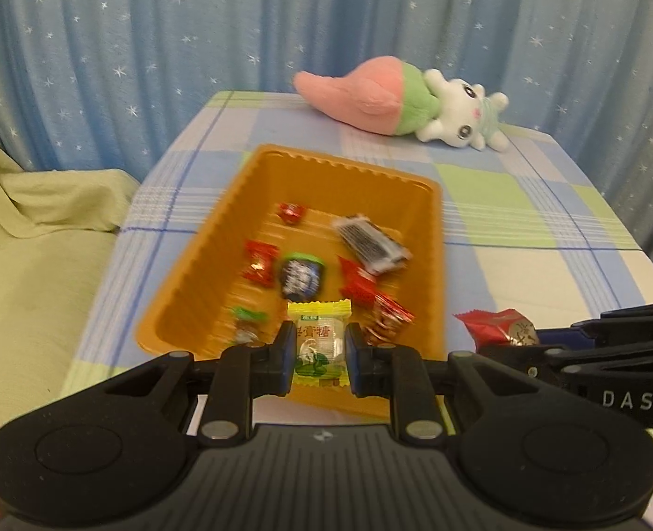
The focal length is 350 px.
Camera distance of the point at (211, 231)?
about 292 mm

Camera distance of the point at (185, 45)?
about 623 mm

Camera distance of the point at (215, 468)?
about 51 mm

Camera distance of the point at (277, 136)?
about 537 mm

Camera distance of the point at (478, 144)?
about 563 mm

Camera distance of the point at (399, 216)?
about 397 mm

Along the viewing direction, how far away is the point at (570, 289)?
about 366 mm

